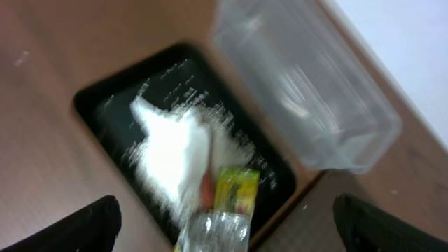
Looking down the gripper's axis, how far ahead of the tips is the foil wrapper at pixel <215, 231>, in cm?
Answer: Approximately 12.0 cm.
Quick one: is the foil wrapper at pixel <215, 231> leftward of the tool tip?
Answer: Yes.
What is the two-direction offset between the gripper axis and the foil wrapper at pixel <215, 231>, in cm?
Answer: 1.2 cm left, then 16.2 cm down.
